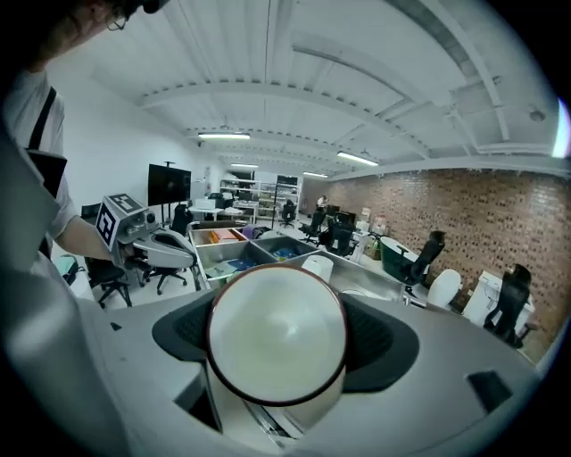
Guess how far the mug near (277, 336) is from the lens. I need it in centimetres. Approximately 6.3 cm.
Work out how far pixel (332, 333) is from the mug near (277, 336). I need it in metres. Approximately 0.030 m.
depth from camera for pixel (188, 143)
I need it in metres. Approximately 2.831 m.
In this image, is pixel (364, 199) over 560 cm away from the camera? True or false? False.
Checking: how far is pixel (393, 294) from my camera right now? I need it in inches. Approximately 12.9 in.
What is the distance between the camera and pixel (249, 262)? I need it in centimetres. Approximately 51.7 cm.
